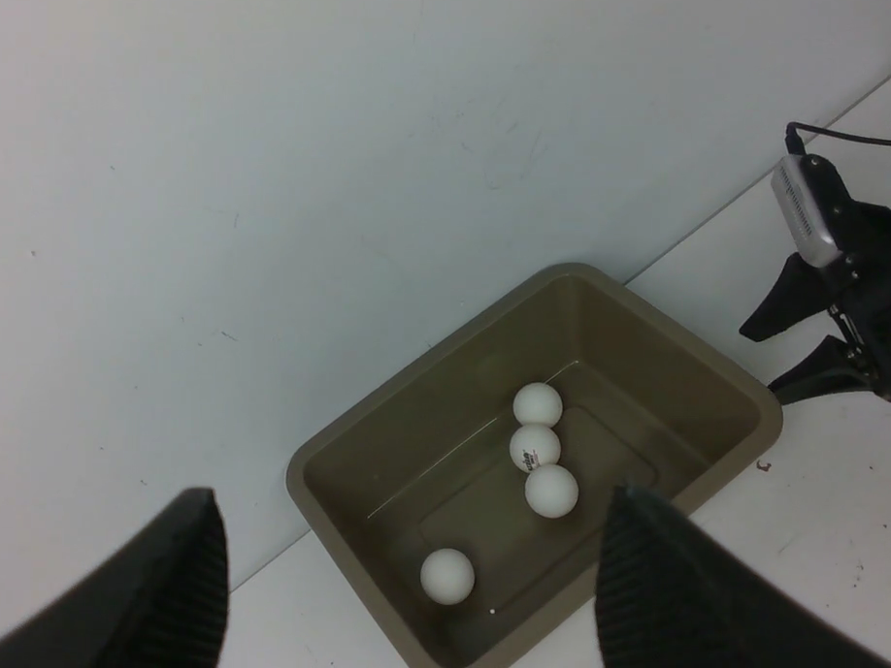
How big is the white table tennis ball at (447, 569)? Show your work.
Real span ≈ 3.8 cm
Edges: (447, 549), (447, 604)
Span in pixels = 604 - 549 = 55 px
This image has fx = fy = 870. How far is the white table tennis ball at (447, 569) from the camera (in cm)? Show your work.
Distance from the camera = focal length · real span / span in pixels = 870 · 3.8 / 55 = 60.1 cm
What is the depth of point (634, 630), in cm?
10.2
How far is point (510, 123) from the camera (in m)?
0.604
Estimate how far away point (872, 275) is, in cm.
55.3
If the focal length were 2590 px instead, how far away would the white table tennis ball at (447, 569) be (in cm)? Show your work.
Distance from the camera = focal length · real span / span in pixels = 2590 · 3.8 / 55 = 178.9 cm
